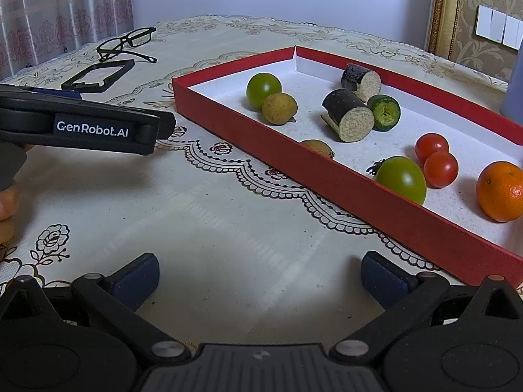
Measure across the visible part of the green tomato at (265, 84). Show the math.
Actual span ≈ 3.3 cm
Edges: (248, 99), (275, 77)
Span in the image = sqrt((275 - 248)^2 + (99 - 77)^2) = 35 px
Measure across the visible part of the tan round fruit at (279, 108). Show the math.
Actual span ≈ 2.8 cm
Edges: (267, 96), (290, 119)
Span in the image = sqrt((290 - 267)^2 + (119 - 96)^2) = 33 px
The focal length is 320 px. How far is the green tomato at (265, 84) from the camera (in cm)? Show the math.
Depth = focal length * actual span / span in the image = 320 * 3.3 / 35 = 30.2 cm
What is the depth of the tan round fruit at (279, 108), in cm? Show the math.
Depth = focal length * actual span / span in the image = 320 * 2.8 / 33 = 27.2 cm
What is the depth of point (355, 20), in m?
0.876
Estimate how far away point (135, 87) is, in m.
0.366
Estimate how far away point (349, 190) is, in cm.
17.5
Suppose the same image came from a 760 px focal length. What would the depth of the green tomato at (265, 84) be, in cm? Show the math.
Depth = focal length * actual span / span in the image = 760 * 3.3 / 35 = 71.7 cm
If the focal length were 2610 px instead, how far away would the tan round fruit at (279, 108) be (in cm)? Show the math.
Depth = focal length * actual span / span in the image = 2610 * 2.8 / 33 = 221.5 cm
